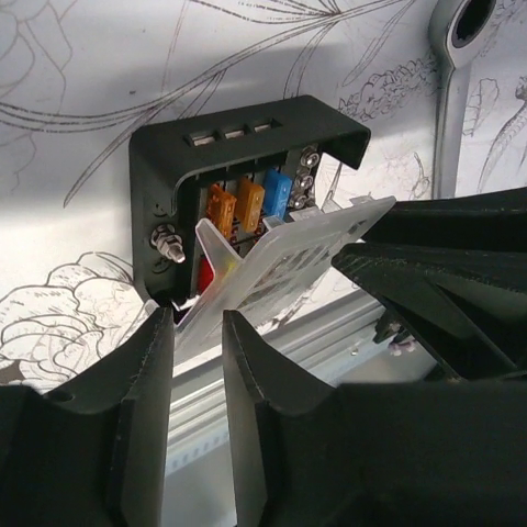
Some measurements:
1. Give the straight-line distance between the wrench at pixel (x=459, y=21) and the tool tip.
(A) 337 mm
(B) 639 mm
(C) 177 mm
(C) 177 mm
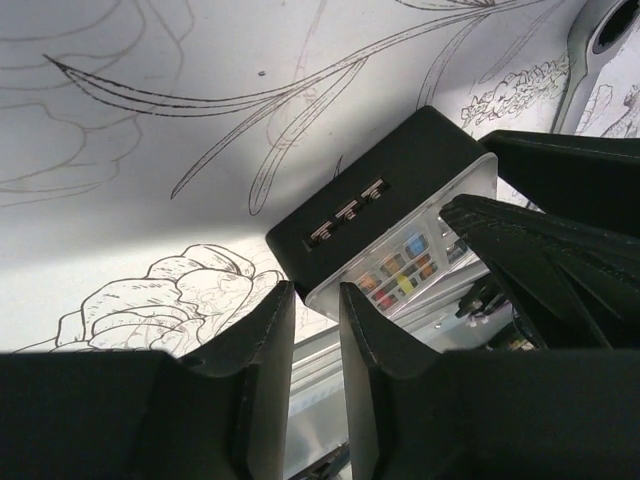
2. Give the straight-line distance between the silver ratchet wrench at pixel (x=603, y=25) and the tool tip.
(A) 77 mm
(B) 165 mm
(B) 165 mm
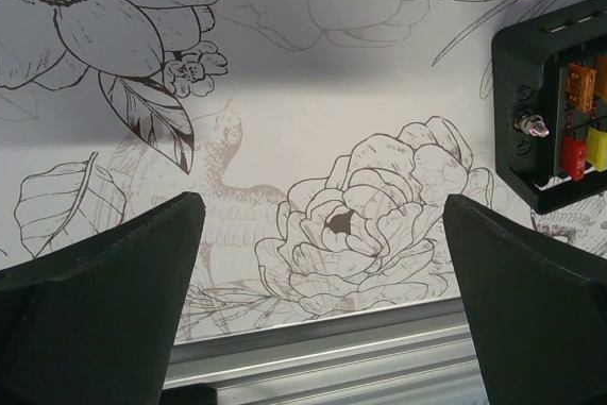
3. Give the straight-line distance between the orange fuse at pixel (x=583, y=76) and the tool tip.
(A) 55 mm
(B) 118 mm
(B) 118 mm
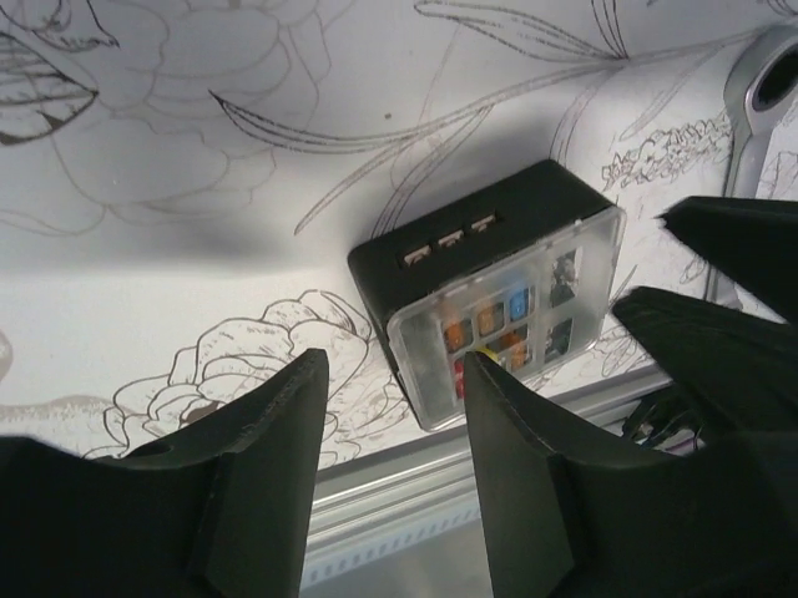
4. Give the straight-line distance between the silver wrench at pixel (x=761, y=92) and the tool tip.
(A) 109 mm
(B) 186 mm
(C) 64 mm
(B) 186 mm
